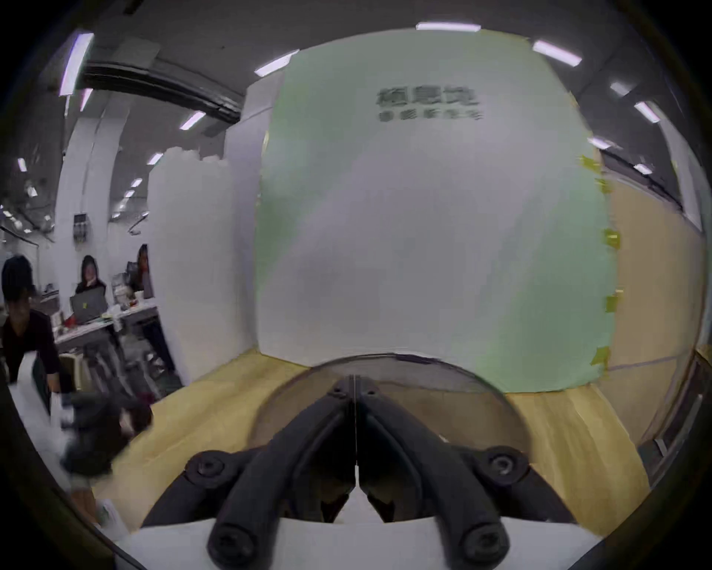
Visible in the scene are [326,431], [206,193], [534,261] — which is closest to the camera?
[326,431]

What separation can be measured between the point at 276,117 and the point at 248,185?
0.30 meters

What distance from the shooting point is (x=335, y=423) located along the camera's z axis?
7.1cm

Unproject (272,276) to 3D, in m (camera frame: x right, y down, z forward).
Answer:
(-0.257, -0.029, 0.617)

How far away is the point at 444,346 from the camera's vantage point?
470 mm

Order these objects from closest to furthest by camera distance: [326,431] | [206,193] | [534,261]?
1. [326,431]
2. [534,261]
3. [206,193]

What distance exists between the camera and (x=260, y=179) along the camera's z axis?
61.7 centimetres

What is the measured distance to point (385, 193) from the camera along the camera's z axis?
495mm

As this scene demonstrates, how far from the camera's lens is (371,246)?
0.51 meters

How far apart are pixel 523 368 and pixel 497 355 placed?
3.69 inches

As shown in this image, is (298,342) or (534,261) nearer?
(534,261)

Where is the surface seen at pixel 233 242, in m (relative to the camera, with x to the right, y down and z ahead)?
(-0.408, -0.143, 0.615)

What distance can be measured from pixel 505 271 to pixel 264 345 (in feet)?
2.43

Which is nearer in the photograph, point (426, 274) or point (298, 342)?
point (426, 274)

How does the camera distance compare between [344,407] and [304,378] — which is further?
[304,378]

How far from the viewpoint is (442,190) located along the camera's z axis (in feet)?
1.48

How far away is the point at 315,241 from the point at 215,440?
54.7cm

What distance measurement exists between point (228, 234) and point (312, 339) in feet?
1.43

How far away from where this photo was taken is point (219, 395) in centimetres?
43.4

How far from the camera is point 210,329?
0.55 metres

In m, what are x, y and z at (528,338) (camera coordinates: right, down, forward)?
(0.426, 0.130, 0.394)

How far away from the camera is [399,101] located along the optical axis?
1.524ft

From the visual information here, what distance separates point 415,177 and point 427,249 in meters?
0.18
